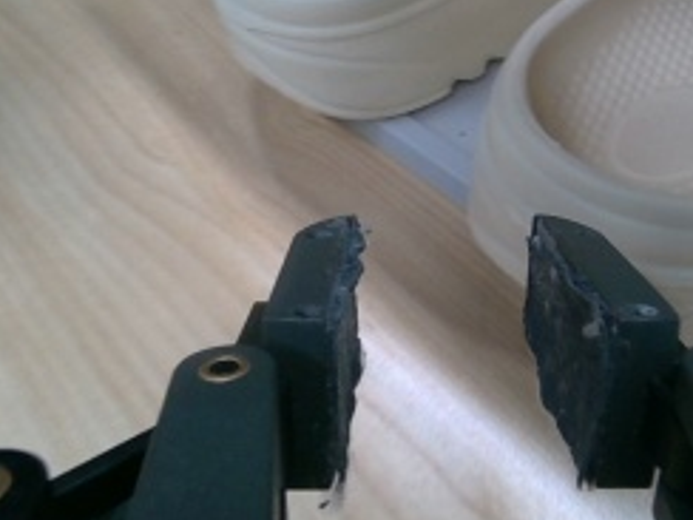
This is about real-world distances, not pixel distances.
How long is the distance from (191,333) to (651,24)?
0.508 ft

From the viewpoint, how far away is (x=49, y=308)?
0.646ft

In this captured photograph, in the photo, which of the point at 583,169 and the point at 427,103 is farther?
the point at 427,103

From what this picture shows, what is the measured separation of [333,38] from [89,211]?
0.104 m

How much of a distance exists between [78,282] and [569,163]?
154 mm

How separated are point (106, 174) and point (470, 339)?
140 mm

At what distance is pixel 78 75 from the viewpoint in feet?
0.834

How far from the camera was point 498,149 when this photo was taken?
13.3 cm

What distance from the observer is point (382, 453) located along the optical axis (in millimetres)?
159

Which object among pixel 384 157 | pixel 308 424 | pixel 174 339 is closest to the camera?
pixel 308 424

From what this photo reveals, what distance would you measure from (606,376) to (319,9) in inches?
5.09

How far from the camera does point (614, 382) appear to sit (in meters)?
0.074

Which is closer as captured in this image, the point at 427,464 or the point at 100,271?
the point at 427,464

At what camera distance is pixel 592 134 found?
0.481ft

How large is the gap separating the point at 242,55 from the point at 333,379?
5.82 inches

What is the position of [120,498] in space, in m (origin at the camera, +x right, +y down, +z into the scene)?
(-0.024, 0.026, 0.069)

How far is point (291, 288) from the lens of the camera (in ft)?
0.272

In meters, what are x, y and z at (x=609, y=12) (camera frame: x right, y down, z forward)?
(0.067, -0.063, 0.150)

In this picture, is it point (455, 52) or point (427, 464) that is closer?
point (427, 464)

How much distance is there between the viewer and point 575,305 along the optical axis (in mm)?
82

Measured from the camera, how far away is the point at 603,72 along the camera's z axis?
6.00 inches

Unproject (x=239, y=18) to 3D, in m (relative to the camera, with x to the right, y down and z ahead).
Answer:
(-0.031, -0.071, 0.182)

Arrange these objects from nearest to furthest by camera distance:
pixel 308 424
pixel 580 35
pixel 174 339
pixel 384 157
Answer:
pixel 308 424
pixel 580 35
pixel 174 339
pixel 384 157
